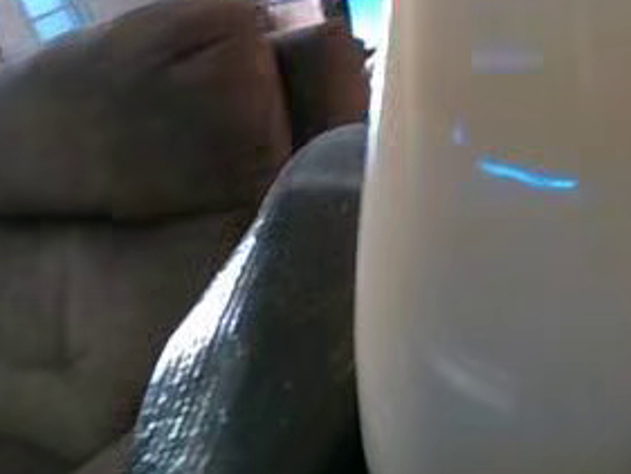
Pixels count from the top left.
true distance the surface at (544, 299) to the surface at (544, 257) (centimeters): 0.3
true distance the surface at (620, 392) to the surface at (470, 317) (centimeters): 1.2
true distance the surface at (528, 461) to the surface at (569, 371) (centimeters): 1.0
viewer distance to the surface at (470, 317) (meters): 0.068
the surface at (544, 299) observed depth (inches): 2.5
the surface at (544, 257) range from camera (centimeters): 6.2
